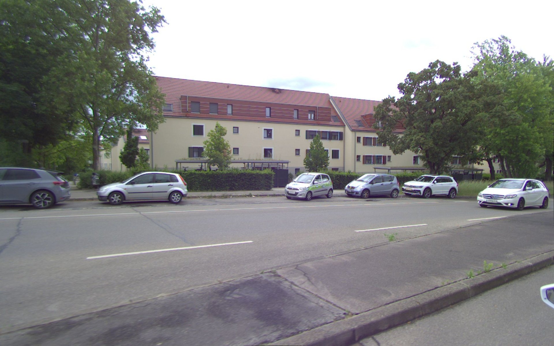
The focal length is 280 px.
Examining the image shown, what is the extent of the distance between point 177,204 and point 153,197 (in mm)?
1659

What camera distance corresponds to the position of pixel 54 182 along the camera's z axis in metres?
11.3

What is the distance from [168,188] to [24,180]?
17.0 ft

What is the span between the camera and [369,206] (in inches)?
499

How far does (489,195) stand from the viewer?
1474cm

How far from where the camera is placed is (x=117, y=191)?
12360mm

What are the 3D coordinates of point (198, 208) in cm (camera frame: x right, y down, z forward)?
(-311, 125, 1100)

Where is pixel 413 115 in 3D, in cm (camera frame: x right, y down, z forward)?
(1170, -496, 2466)

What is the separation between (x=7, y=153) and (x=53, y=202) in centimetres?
1223

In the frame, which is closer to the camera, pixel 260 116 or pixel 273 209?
pixel 273 209

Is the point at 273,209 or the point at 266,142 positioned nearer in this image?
the point at 273,209

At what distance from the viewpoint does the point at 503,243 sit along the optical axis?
5.70 m

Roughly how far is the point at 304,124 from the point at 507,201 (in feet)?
102

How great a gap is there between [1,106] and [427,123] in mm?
32926

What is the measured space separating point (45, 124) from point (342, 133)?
37117 mm

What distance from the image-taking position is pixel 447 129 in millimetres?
23846

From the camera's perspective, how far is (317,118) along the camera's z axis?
145ft

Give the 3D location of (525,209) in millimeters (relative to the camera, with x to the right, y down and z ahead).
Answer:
(10249, 1385, 11795)

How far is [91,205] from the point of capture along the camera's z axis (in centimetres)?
1165

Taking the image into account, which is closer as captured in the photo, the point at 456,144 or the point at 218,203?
the point at 218,203

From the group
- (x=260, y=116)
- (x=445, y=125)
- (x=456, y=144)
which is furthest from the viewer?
(x=260, y=116)

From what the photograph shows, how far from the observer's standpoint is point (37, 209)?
10.4 meters

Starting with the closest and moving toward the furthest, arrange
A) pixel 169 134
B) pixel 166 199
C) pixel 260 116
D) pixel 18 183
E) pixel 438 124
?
pixel 18 183, pixel 166 199, pixel 438 124, pixel 169 134, pixel 260 116
